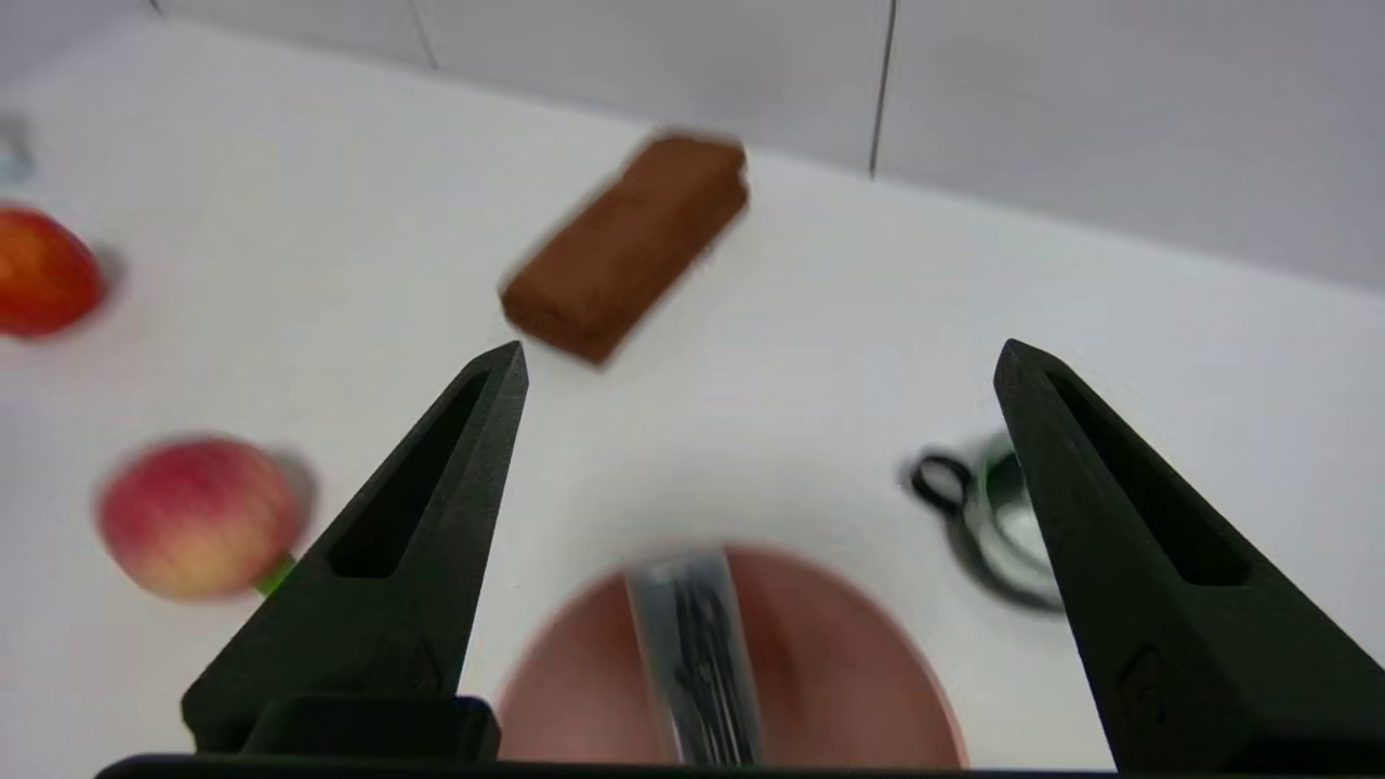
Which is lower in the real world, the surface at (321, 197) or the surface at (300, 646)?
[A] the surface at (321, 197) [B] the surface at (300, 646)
A

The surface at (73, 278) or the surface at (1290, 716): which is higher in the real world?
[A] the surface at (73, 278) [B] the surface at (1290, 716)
B

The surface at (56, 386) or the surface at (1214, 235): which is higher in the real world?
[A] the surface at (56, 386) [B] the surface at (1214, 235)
B

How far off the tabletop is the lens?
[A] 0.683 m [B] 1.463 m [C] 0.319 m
C

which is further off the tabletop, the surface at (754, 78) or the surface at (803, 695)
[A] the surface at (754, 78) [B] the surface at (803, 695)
A

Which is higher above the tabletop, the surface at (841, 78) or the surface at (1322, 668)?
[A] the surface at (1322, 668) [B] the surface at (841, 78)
A

